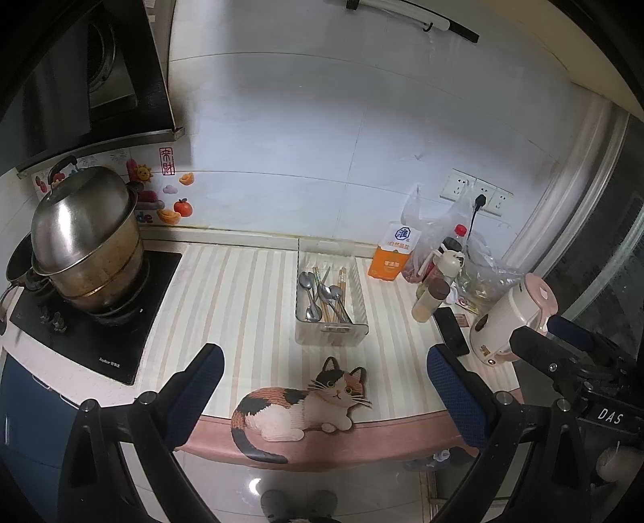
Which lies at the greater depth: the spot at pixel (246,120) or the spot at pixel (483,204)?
The spot at pixel (483,204).

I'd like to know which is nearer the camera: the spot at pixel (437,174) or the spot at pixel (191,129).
The spot at pixel (191,129).

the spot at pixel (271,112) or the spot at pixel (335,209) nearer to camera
The spot at pixel (271,112).

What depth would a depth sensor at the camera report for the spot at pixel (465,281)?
69.1 cm.

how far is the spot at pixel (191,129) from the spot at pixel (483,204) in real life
81.1 cm.

